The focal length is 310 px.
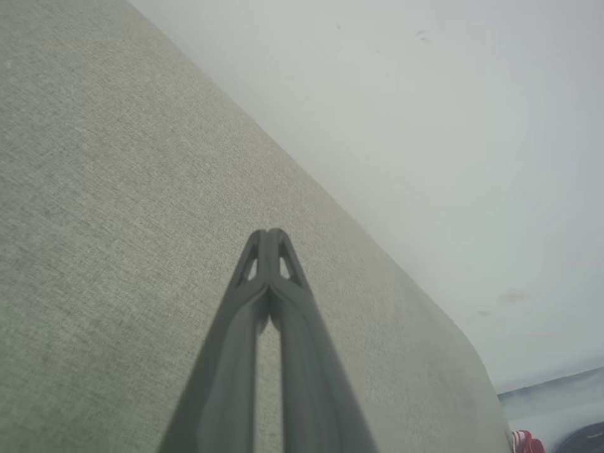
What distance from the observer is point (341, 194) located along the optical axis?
0.70m

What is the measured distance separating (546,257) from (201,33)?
3.000 ft

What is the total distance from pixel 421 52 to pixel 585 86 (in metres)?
0.30

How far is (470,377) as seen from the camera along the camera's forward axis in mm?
494

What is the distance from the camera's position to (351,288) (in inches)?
13.58

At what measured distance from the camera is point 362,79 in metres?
0.55

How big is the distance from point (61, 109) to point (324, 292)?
0.25 meters

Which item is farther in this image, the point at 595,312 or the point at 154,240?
the point at 595,312

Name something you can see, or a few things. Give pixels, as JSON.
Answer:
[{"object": "garment", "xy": [526, 443]}]

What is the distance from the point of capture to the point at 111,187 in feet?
0.61

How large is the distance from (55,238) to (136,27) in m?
0.28

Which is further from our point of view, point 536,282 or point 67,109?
point 536,282

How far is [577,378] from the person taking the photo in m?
1.09

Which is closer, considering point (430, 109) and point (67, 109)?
point (67, 109)

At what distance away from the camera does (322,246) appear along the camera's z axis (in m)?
0.34

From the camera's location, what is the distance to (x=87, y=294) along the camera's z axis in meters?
0.15

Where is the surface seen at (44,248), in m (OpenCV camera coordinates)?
(-0.129, 0.011, 0.144)

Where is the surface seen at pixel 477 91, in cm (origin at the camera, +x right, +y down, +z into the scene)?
(31.3, -24.1, 55.2)
